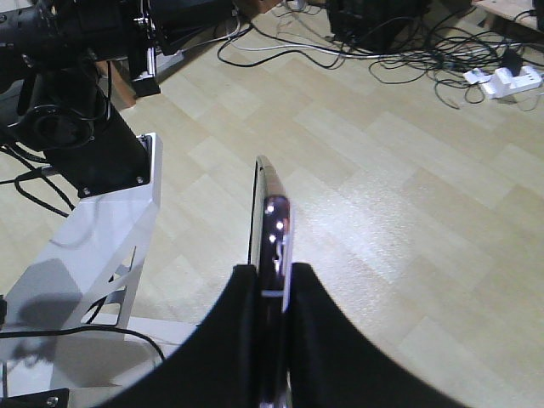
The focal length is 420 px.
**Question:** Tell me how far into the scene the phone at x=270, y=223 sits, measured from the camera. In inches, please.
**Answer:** About 4.1 inches.

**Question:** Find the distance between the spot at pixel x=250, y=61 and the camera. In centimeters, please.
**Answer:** About 182.9 centimeters from the camera.

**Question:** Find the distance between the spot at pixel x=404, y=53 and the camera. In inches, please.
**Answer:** It's 66.3 inches away.

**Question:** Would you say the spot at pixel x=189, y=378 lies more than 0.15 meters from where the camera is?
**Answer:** no

